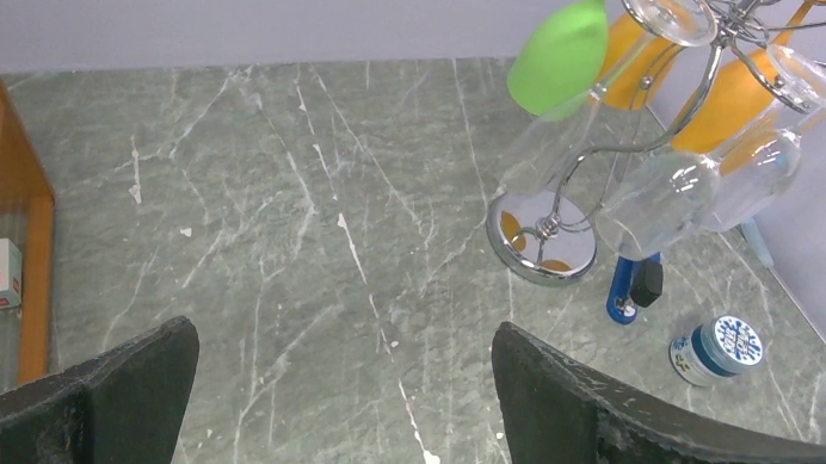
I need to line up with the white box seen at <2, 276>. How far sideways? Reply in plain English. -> Looks like 315 millimetres to the left.
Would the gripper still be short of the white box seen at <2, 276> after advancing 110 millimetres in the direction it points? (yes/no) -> Yes
